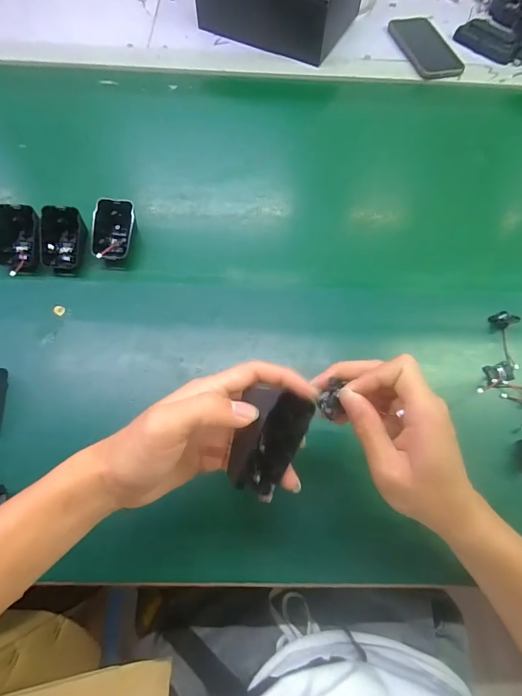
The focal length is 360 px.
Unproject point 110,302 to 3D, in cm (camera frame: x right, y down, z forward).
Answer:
(-17.1, -5.2, 41.0)

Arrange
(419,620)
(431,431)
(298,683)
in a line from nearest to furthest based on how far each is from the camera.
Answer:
(431,431), (298,683), (419,620)

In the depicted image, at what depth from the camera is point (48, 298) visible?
0.404m

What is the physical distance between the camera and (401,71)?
1.942 ft

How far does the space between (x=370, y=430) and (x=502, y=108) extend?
74.7 cm

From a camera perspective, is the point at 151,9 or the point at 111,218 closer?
the point at 111,218

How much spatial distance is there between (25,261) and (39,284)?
3.1 centimetres

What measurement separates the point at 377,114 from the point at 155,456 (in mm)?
802

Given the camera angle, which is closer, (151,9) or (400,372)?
(400,372)

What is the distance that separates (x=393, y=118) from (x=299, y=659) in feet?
2.935

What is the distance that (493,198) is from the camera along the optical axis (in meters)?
0.786

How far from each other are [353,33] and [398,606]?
0.873 metres

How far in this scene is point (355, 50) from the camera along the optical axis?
60.6cm

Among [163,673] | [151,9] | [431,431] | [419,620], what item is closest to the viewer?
[431,431]

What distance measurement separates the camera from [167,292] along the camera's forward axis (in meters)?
0.424

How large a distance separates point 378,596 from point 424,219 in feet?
2.488

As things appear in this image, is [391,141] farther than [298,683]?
Yes

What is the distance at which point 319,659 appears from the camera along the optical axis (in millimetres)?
376

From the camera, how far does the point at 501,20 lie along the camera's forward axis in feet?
2.120

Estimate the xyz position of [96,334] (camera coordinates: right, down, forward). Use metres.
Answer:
(-0.180, -0.015, 0.393)

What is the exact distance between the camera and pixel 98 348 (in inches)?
15.23

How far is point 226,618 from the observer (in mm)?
435

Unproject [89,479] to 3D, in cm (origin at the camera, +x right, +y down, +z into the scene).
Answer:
(-9.9, 7.6, 20.8)
